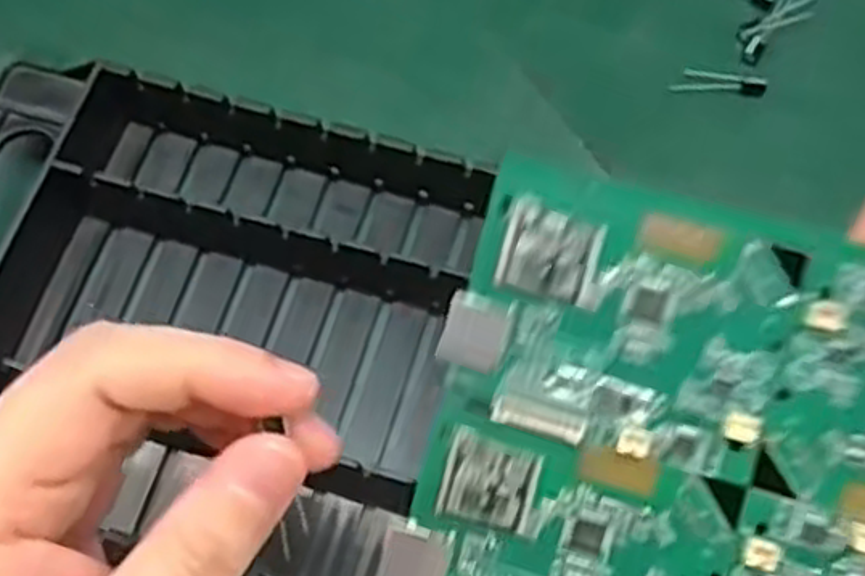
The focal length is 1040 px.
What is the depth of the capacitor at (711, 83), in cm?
36.0
